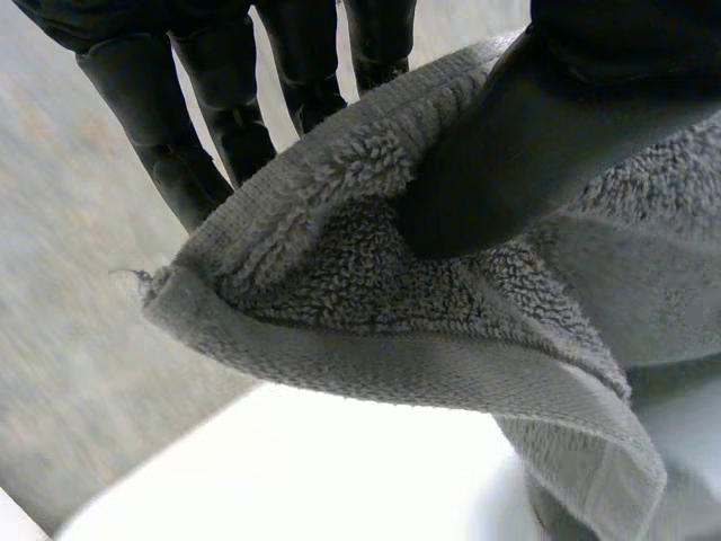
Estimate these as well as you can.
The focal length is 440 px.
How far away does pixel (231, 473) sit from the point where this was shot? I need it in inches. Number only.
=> 19.7
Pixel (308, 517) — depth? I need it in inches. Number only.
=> 15.6
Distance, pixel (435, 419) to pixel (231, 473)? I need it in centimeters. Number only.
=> 24.5
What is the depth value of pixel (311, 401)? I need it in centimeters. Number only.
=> 56.3
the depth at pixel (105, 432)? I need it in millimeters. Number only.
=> 591
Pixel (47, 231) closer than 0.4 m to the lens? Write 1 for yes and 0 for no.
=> 0
